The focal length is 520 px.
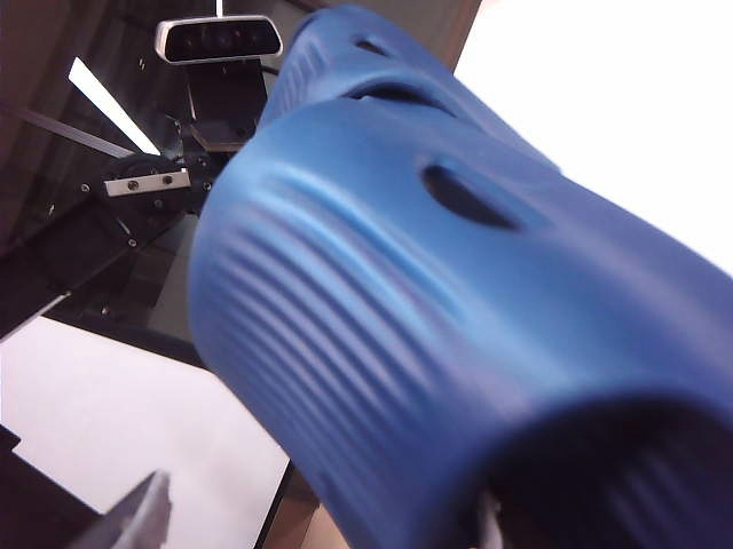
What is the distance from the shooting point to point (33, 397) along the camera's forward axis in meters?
0.897

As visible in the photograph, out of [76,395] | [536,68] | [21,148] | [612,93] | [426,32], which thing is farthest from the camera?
[426,32]

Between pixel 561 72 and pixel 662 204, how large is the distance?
8.53 inches

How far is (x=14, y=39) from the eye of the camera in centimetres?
253.1

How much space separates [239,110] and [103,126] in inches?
108.91

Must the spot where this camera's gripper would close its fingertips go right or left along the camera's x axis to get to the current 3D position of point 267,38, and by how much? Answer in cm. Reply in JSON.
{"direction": "left", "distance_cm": 5.9}

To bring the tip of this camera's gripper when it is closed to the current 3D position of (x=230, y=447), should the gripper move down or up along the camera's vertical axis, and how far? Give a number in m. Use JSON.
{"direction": "down", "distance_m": 0.296}

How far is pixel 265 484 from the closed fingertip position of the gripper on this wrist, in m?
1.001

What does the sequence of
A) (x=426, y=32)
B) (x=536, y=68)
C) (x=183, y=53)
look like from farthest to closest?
(x=426, y=32), (x=536, y=68), (x=183, y=53)

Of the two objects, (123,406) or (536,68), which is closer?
(536,68)

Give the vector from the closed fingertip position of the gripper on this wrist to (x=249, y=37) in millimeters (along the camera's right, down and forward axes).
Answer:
(-69, -186, 235)

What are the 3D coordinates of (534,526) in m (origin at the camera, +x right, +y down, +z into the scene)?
(0.025, 0.040, 0.082)

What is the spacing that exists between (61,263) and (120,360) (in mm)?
603

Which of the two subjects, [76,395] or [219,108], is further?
[76,395]

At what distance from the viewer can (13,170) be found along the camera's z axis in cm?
250.0

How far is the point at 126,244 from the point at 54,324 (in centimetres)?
63.7

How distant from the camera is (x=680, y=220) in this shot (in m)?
0.277

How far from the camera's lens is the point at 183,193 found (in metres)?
0.357

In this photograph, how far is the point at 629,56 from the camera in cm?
37.2

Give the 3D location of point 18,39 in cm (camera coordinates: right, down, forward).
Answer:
(-173.5, -114.6, 254.1)

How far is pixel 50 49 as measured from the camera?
2622 millimetres

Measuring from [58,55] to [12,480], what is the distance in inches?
113.98

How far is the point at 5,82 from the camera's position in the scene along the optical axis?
2.537m

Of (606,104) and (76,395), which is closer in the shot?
(606,104)

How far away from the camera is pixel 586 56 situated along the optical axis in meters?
0.429

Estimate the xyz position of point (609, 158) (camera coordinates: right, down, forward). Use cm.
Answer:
(15.9, -7.7, 35.1)

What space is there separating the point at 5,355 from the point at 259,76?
2.690 ft
